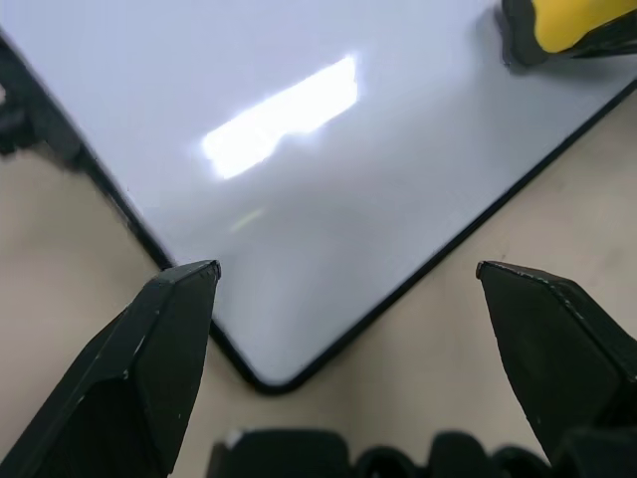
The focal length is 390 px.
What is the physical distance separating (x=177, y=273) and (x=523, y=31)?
0.17 metres

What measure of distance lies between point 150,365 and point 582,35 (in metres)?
0.18

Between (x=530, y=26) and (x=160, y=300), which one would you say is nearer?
(x=160, y=300)

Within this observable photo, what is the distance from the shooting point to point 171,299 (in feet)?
0.24

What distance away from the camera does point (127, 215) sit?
0.11 meters

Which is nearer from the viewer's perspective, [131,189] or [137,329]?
[137,329]

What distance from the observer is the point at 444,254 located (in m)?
0.15

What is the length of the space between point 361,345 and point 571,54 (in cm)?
14.1

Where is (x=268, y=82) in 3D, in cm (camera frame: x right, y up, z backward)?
(-1.7, 5.4, -13.4)

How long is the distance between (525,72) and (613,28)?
0.04 metres

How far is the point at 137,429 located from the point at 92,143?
8.5 cm

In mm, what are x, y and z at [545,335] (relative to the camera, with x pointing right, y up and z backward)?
(44, -18, -75)

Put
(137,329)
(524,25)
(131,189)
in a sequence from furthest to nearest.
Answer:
(524,25) → (131,189) → (137,329)

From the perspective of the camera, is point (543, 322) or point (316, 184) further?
point (316, 184)

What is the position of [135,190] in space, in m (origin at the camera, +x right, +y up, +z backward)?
(-0.054, 0.015, -0.115)

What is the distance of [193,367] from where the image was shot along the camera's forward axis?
0.270 feet

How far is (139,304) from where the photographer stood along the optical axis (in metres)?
0.07

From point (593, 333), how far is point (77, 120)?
13.4 cm

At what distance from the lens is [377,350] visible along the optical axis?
13.7 cm

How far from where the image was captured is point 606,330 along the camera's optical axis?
0.07m

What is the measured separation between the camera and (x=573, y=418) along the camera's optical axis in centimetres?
6.7

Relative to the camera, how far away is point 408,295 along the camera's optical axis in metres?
0.15

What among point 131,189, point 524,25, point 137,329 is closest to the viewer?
point 137,329
